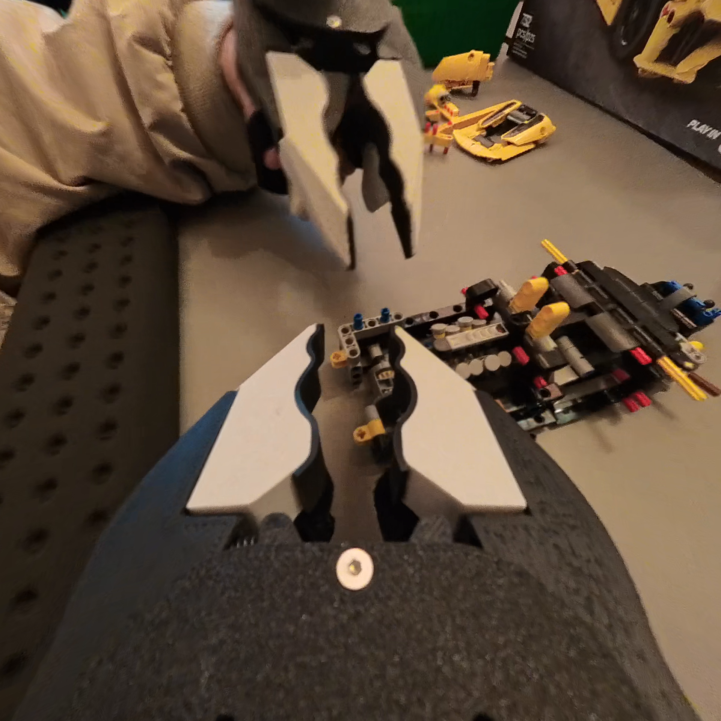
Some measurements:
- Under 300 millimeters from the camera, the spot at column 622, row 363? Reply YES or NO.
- YES
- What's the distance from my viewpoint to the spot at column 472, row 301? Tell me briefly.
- Roughly 169 millimeters from the viewpoint.
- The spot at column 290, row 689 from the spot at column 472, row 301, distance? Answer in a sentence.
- It's about 167 millimeters.
